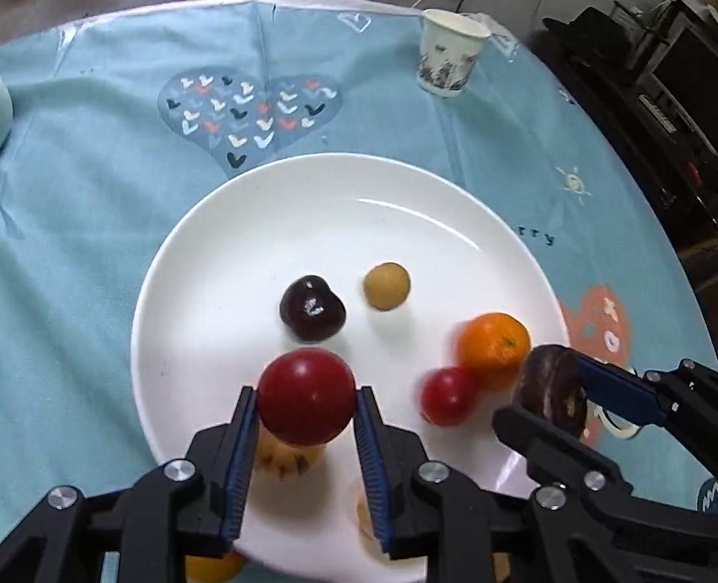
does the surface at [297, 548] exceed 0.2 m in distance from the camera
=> nope
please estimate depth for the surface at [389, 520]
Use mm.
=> 70 mm
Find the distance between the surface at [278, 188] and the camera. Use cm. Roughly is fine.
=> 24 cm
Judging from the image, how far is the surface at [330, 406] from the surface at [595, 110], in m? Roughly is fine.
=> 1.17 m
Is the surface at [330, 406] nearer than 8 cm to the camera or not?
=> nope
